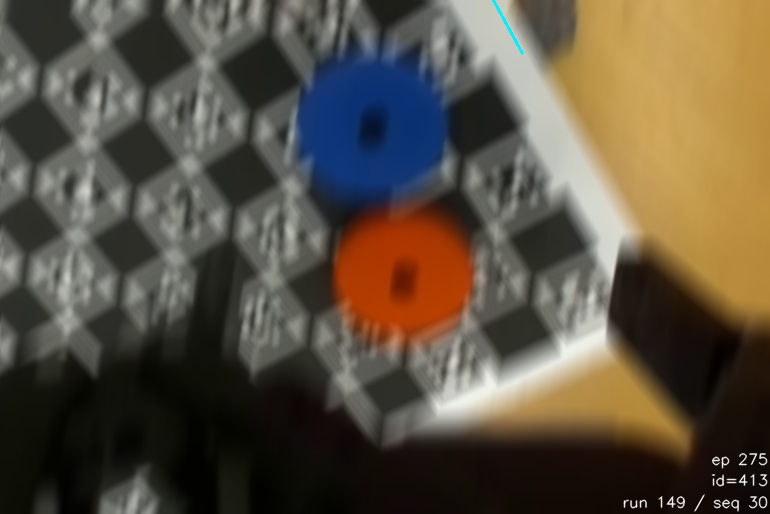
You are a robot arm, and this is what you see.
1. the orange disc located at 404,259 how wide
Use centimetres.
3.7 centimetres
